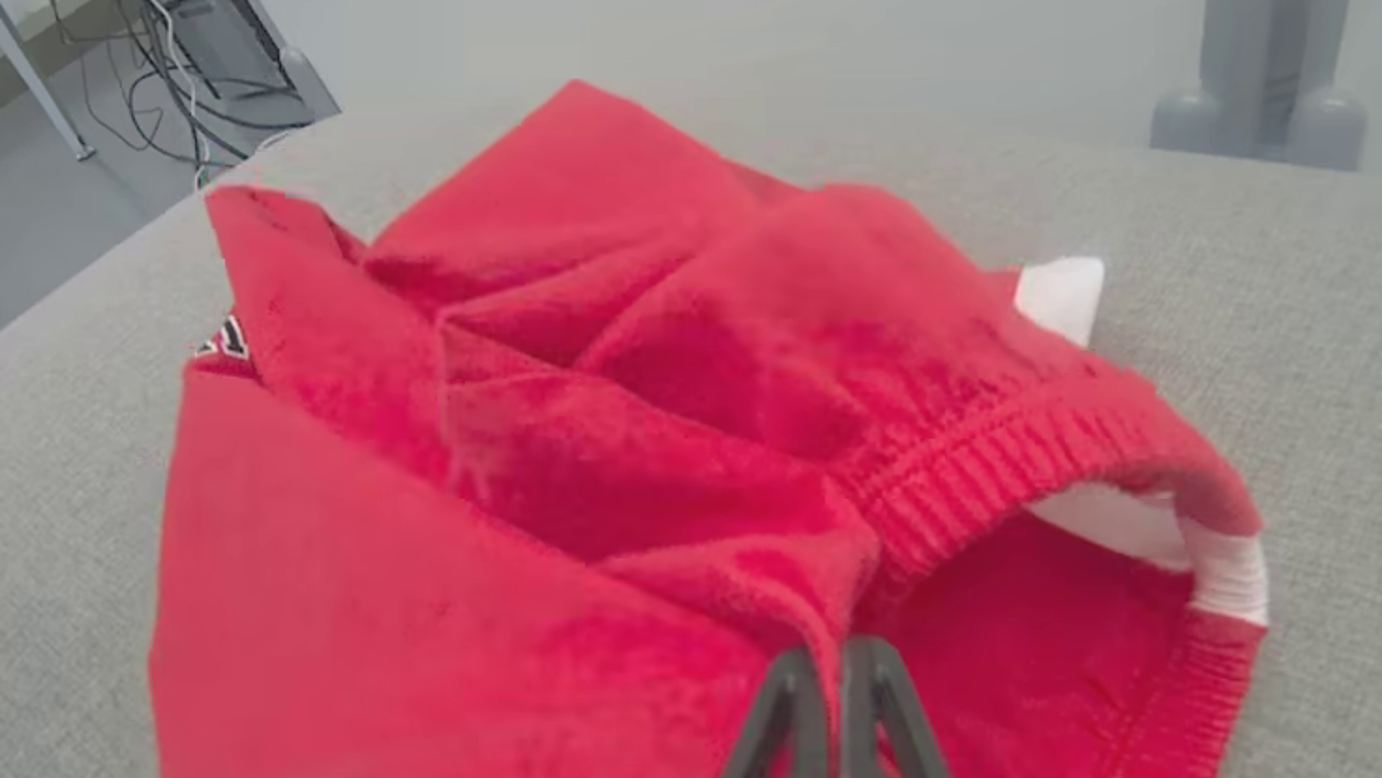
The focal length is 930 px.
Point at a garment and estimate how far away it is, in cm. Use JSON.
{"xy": [621, 435], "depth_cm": 13.4}
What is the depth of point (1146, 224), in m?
0.28
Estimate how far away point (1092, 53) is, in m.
0.56
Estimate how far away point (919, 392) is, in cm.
12.9
